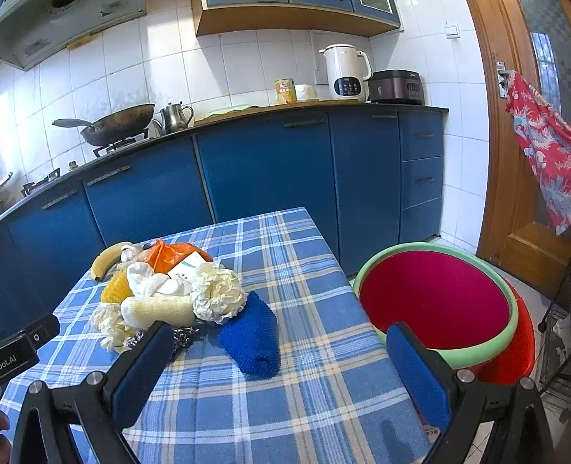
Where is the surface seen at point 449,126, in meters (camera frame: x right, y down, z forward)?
(0.880, -0.583, 1.067)

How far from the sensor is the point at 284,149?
810 millimetres

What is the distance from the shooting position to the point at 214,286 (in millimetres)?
233

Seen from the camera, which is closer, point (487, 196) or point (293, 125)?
point (293, 125)

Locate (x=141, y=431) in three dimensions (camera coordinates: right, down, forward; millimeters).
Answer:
(-131, 176, 145)

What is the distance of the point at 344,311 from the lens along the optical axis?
0.266 m

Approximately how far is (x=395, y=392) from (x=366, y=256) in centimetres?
102.3

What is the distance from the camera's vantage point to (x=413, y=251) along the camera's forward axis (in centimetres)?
38.7

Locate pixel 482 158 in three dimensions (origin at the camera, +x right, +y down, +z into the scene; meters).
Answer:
(0.995, -0.393, 0.950)

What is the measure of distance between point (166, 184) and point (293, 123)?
450 mm

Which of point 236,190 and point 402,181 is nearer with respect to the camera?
point 236,190

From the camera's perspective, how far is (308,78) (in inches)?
48.72

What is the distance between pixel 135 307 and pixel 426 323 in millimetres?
475

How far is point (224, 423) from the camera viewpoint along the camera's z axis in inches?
6.29

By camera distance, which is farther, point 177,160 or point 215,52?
point 215,52

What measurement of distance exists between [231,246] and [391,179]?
2.848 ft

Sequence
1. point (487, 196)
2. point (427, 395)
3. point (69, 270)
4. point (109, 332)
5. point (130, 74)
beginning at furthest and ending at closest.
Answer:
point (487, 196)
point (130, 74)
point (69, 270)
point (109, 332)
point (427, 395)

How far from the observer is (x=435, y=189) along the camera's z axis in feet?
3.980

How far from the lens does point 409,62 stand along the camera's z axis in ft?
3.622

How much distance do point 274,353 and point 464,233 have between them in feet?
4.711

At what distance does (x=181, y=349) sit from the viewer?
0.242 meters

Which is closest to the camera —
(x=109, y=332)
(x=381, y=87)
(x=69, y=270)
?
(x=109, y=332)

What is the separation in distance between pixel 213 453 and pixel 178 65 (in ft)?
4.517
